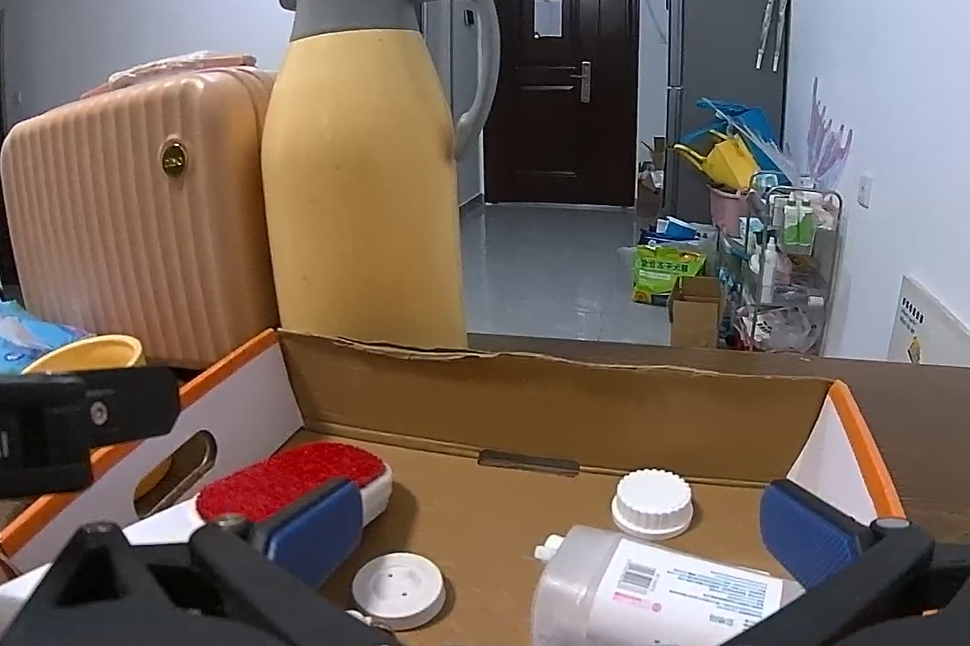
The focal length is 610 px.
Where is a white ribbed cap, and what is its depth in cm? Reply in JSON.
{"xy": [652, 501], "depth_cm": 28.7}
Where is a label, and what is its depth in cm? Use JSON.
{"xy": [644, 593], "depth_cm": 17.1}
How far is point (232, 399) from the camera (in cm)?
30.3
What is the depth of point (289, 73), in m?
0.35
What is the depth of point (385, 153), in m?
0.36
